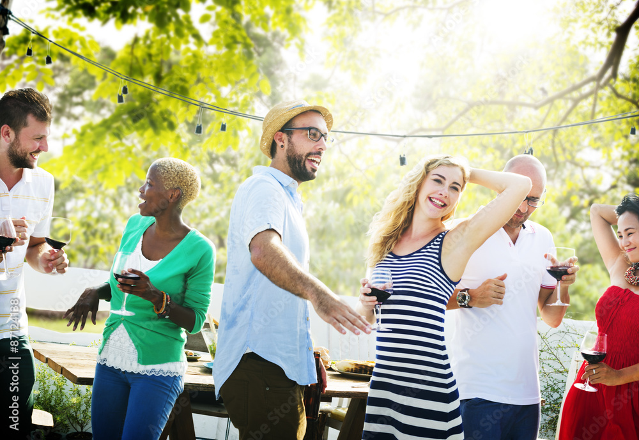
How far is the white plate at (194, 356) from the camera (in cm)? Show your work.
Edges: (185, 355), (201, 355)
Physical span ≈ 10.8 cm
Apparent span = 201 - 185 = 16 px
Focal length ≈ 540 px
Distance from the camera = focal length · physical span / apparent span = 540 · 10.8 / 16 = 364.5 cm
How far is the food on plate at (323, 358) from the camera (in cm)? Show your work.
Edges: (314, 346), (328, 367)
Physical span ≈ 17.4 cm
Apparent span = √((328 - 314)² + (367 - 346)²) = 25 px
Distance from the camera = focal length · physical span / apparent span = 540 · 17.4 / 25 = 375.8 cm
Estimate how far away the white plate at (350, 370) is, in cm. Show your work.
Edges: (330, 366), (372, 370)
Physical span ≈ 28.6 cm
Apparent span = √((372 - 330)² + (370 - 366)²) = 42 px
Distance from the camera = focal length · physical span / apparent span = 540 · 28.6 / 42 = 367.7 cm
